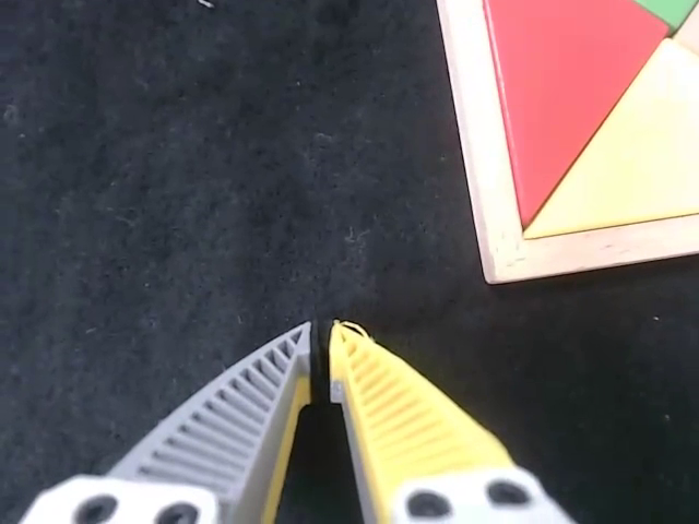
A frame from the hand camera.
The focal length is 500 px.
<question>Camera distance of the spot at (180, 380), in centimetres? Number only.</question>
<answer>13.6</answer>
<question>Can you tell how far the spot at (79, 61) is from the camera, in centimetres? Number only.</question>
<answer>14.5</answer>
<question>Tell me the distance between the camera and the spot at (296, 203). Answer in centimetres. Number only.</question>
<answer>14.0</answer>
<question>Kindly provide the distance between the spot at (330, 248) and the spot at (79, 61). Answer in centimetres. Number only.</question>
<answer>9.1</answer>
<question>how far is it the spot at (665, 457) to the spot at (656, 491)
Answer in centimetres. Number only.</question>
<answer>0.9</answer>
<question>Compute the depth of the spot at (330, 248) in camera coordinates. Answer in centimetres. Number only.</question>
<answer>13.9</answer>
